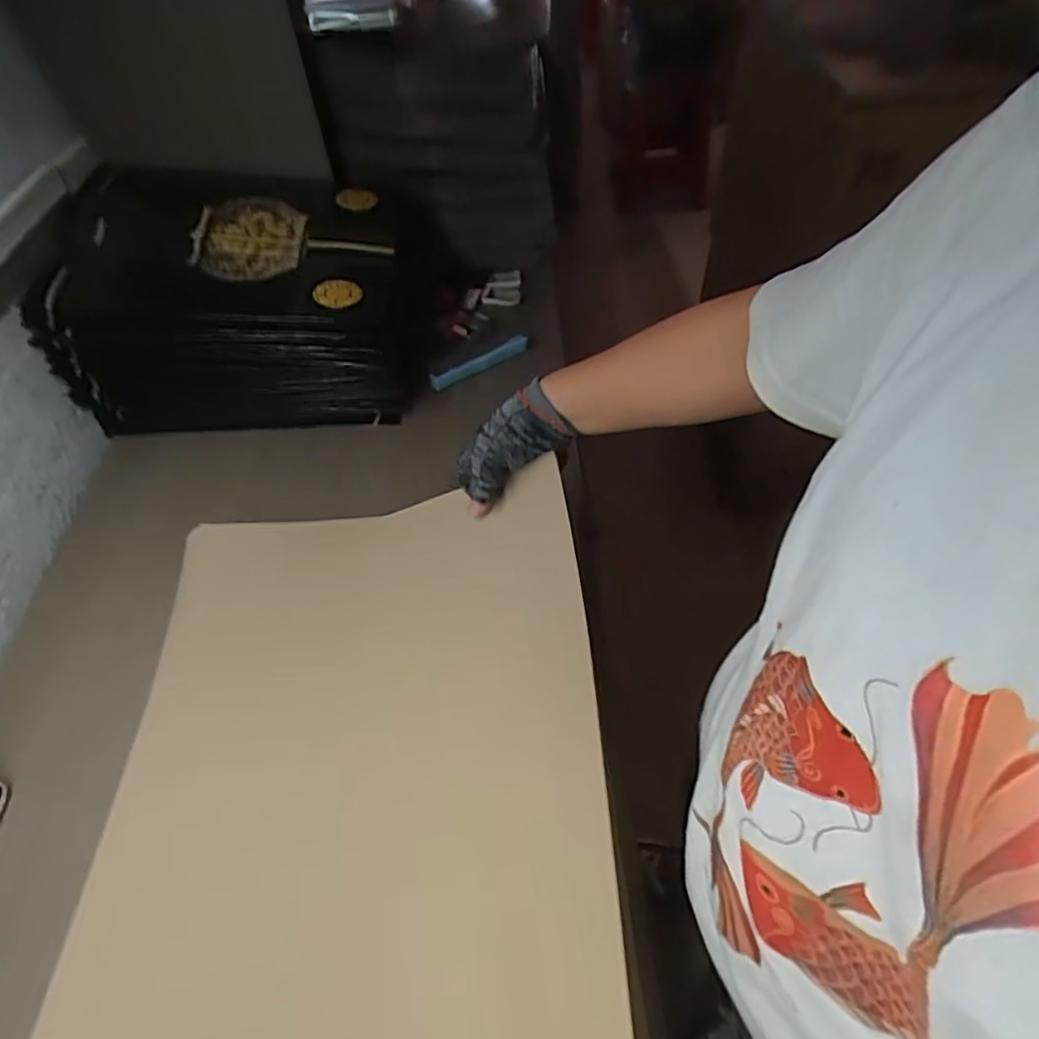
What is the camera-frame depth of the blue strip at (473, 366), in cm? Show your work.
Opposite edges: (430, 385), (529, 341)
Actual size across the line of sight ~ 14.5 cm
Size in pixels = sqrt((529 - 430)**2 + (385 - 341)**2) = 108 px
Focal length ~ 620 px
Distance = focal length * actual size / size in pixels = 620 * 14.5 / 108 = 83.2 cm
